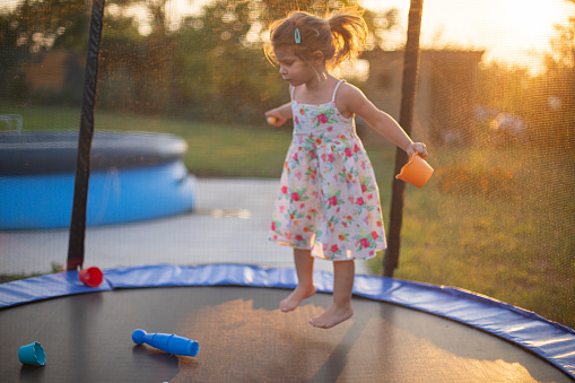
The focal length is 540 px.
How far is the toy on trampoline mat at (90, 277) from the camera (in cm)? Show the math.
Opposite edges: (78, 277), (103, 277)
True size: about 10.5 cm
Size in pixels = 103 - 78 = 25 px
Distance from the camera = focal length * true size / size in pixels = 540 * 10.5 / 25 = 226.8 cm
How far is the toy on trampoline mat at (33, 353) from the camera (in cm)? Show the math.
Opposite edges: (18, 353), (45, 353)
True size: about 7.7 cm
Size in pixels = 45 - 18 = 27 px
Distance from the camera = focal length * true size / size in pixels = 540 * 7.7 / 27 = 154.0 cm
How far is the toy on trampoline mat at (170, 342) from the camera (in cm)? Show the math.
Opposite edges: (132, 332), (199, 351)
True size: about 21.0 cm
Size in pixels = sqrt((199 - 132)^2 + (351 - 332)^2) = 70 px
Distance from the camera = focal length * true size / size in pixels = 540 * 21.0 / 70 = 162.0 cm
